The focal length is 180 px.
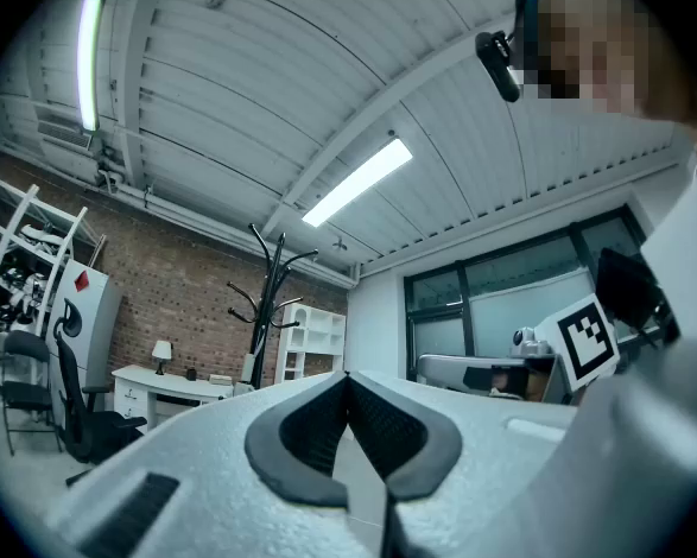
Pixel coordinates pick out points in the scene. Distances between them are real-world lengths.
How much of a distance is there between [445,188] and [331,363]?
3.059 m

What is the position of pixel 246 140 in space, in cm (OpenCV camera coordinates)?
(-93.9, -129.3, 129.3)

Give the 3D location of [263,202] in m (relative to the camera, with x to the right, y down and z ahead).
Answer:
(-1.069, -0.970, 2.035)

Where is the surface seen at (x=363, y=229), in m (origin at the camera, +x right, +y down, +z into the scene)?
(0.218, -0.698, 2.479)

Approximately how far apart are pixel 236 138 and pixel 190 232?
4.752 ft

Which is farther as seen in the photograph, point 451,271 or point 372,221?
point 451,271

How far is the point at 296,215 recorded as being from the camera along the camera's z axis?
2.227 metres

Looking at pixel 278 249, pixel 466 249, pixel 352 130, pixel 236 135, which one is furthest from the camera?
pixel 466 249

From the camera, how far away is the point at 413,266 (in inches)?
108.53

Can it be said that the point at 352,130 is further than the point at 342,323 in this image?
No

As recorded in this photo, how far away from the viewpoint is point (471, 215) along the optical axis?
6.506 feet

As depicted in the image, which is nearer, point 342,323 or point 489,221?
point 489,221

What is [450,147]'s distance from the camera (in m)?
1.282

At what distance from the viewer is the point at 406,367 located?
249.8 cm

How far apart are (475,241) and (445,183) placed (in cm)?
97.0

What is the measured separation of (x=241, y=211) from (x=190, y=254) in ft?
2.937

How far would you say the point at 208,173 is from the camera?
1.575 meters

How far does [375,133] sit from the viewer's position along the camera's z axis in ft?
4.154

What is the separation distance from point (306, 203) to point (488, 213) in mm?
2301

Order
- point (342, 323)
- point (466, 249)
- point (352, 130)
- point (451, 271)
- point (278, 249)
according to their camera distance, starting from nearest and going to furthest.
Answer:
point (278, 249), point (352, 130), point (466, 249), point (451, 271), point (342, 323)

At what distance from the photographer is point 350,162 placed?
154.0 centimetres

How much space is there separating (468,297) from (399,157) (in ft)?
6.724

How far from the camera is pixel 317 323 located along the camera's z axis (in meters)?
2.629
